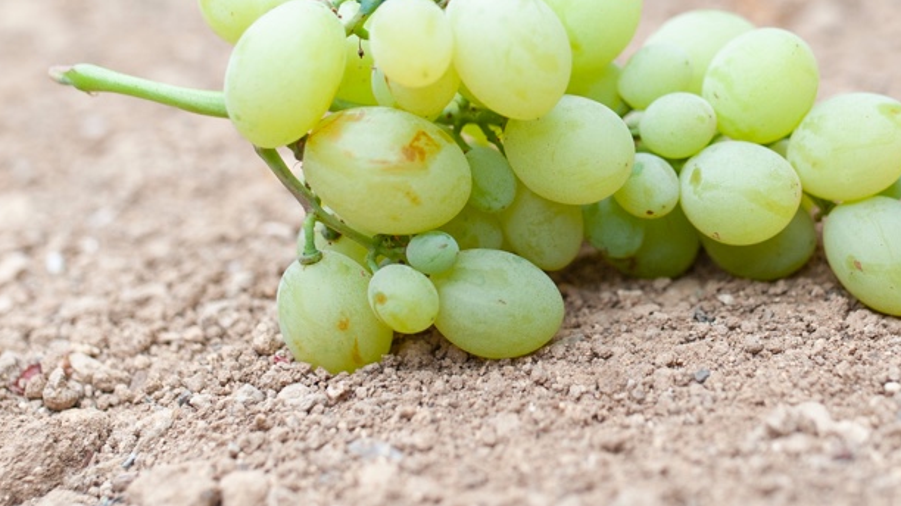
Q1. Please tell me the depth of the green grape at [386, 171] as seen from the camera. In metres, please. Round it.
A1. 0.22 metres

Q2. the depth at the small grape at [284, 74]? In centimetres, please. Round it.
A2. 21 centimetres

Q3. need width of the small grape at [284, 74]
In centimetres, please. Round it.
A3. 2 centimetres

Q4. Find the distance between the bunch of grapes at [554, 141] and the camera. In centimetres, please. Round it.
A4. 22 centimetres

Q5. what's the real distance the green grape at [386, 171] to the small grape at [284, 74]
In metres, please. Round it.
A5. 0.02 metres

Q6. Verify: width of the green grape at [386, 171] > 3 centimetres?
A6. no

